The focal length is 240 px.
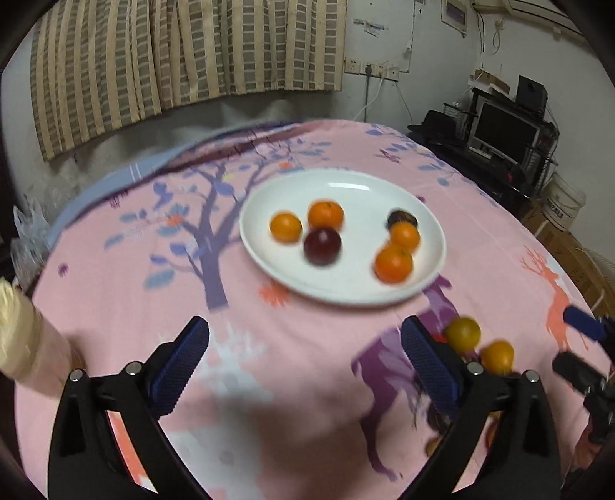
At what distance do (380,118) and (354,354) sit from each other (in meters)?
1.28

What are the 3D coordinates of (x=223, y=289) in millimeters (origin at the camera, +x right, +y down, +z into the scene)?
(-85, 37, 235)

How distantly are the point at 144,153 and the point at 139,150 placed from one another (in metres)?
0.03

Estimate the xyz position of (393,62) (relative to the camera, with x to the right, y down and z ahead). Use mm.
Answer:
(482, -1025, 896)

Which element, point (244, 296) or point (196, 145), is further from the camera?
point (196, 145)

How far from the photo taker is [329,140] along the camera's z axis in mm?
567

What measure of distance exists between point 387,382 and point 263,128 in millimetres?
550

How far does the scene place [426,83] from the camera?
3.272ft

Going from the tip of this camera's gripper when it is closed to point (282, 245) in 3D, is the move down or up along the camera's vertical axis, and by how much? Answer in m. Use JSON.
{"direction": "up", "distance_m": 0.043}

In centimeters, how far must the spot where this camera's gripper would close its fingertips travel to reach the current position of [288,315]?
9.1

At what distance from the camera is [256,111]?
913mm

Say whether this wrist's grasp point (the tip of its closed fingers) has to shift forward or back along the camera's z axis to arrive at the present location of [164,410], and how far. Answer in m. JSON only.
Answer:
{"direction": "back", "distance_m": 0.073}

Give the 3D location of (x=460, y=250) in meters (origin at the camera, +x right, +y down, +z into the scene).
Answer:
(0.224, -0.004, 0.287)

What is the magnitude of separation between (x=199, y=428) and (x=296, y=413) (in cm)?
8.1

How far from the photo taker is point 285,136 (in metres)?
0.55

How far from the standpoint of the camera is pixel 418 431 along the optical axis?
137 mm

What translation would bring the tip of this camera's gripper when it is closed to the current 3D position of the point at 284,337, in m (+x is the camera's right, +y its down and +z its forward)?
(-0.017, 0.040, 0.071)

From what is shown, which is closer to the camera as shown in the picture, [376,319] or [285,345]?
[285,345]

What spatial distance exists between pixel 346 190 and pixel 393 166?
0.20m

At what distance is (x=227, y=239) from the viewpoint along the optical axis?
28.9 centimetres

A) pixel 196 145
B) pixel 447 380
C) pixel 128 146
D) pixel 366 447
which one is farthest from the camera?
pixel 128 146

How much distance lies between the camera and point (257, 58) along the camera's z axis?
0.68 metres

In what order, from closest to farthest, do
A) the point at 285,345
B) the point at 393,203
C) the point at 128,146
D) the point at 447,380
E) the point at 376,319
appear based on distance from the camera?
the point at 447,380 → the point at 285,345 → the point at 376,319 → the point at 393,203 → the point at 128,146

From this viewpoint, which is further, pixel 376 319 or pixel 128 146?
pixel 128 146

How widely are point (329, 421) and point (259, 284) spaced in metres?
0.15

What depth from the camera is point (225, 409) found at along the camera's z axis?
15.2 cm

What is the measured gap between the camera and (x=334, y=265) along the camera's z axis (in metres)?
0.26
